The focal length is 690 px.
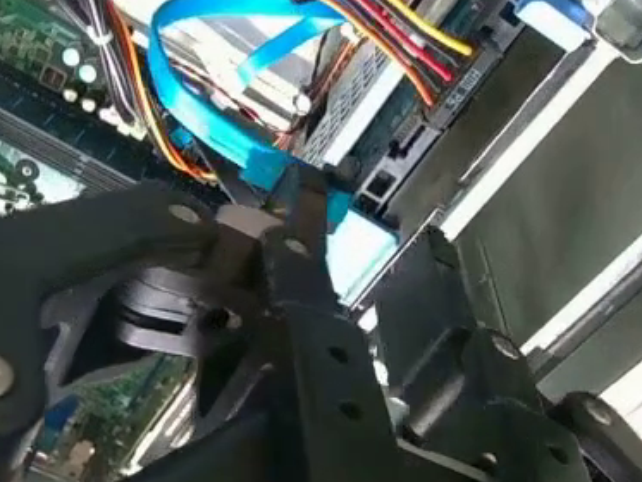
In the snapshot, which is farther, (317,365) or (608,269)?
(608,269)

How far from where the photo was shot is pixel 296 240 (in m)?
0.120

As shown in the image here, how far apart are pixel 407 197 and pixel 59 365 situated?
0.123 m

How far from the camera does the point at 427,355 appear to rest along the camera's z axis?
12.2 centimetres

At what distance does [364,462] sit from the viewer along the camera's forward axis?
0.073m

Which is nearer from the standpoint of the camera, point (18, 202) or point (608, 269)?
point (608, 269)

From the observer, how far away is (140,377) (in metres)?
0.419

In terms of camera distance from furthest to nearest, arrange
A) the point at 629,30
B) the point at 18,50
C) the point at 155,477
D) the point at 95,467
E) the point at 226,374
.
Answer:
the point at 95,467
the point at 18,50
the point at 629,30
the point at 226,374
the point at 155,477

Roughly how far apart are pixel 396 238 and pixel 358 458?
127 millimetres

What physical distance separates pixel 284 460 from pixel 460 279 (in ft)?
0.244

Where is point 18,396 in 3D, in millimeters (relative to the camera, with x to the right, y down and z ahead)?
(-29, 15, 65)

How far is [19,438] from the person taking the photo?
6.3 centimetres

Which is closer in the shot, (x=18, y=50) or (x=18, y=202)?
(x=18, y=50)

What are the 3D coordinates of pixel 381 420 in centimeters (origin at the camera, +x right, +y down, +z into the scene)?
(0.7, 2.1, 8.0)

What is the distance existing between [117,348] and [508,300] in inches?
7.99

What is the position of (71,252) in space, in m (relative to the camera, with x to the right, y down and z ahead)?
(-0.032, 0.001, 0.088)

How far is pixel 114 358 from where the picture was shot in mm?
98

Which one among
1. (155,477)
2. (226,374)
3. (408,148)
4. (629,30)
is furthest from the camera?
(408,148)

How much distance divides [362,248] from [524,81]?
0.204 feet

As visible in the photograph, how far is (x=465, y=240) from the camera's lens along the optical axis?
0.329 meters

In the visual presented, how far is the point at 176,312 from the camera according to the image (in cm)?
10.2

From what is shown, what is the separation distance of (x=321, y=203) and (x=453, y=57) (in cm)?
5.7

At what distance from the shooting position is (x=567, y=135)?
0.957 feet
